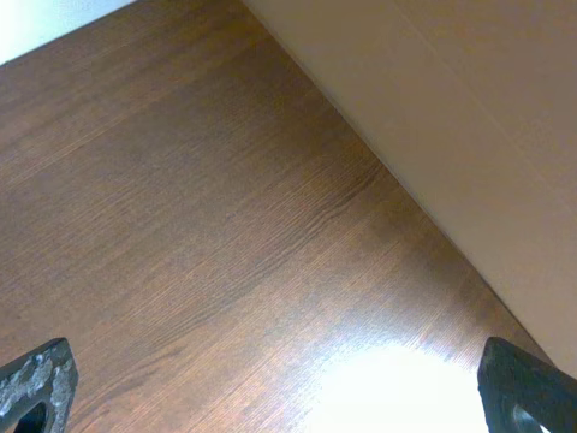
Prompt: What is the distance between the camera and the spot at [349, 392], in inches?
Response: Approx. 18.7 in.

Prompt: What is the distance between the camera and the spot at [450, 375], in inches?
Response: Approx. 20.1 in.

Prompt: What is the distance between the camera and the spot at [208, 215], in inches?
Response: Approx. 19.4 in.

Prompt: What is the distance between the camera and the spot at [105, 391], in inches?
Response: Approx. 16.4 in.

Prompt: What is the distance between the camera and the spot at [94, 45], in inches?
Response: Approx. 20.4 in.

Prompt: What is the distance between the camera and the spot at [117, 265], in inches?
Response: Approx. 17.8 in.

